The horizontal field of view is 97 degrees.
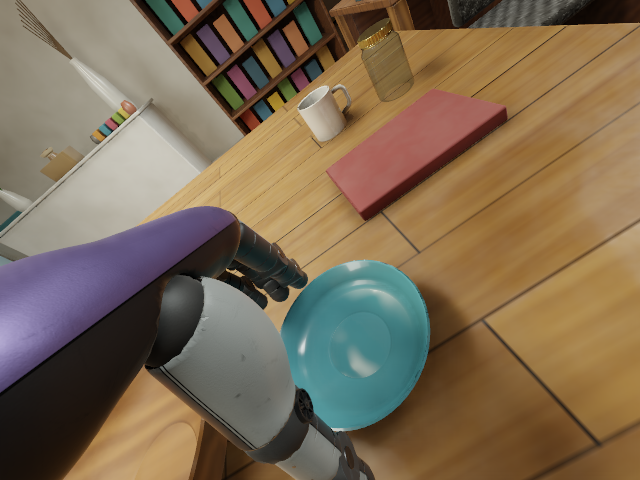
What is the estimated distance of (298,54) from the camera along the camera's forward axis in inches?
118.57

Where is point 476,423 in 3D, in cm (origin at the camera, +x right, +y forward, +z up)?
(12.9, 23.3, -15.2)

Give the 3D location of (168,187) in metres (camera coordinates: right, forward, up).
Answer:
(-1.683, 3.127, 0.583)

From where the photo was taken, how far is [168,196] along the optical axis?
3.182m

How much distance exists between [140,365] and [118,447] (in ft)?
1.530

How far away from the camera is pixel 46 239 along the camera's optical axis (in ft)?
10.072

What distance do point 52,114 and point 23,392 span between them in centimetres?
446.7

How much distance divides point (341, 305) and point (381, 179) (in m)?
0.217

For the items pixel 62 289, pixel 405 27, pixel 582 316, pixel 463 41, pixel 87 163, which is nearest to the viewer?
pixel 62 289

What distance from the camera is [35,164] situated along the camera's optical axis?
334.7cm

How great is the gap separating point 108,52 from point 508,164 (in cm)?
406.8

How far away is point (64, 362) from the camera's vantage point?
0.072 meters

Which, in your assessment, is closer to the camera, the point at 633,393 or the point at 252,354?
the point at 252,354

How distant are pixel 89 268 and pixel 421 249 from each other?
342 millimetres

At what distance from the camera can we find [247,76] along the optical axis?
3.243 meters

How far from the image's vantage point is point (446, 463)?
0.747 ft

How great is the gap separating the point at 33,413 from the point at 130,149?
343.7 centimetres

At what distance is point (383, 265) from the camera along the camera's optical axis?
0.324 m

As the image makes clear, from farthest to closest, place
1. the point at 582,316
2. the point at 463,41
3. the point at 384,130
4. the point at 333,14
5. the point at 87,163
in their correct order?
the point at 87,163
the point at 333,14
the point at 463,41
the point at 384,130
the point at 582,316

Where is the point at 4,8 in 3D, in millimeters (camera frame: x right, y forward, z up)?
(-2928, 2612, 2148)

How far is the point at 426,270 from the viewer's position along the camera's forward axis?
1.122 feet

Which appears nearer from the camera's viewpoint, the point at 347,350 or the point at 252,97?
the point at 347,350
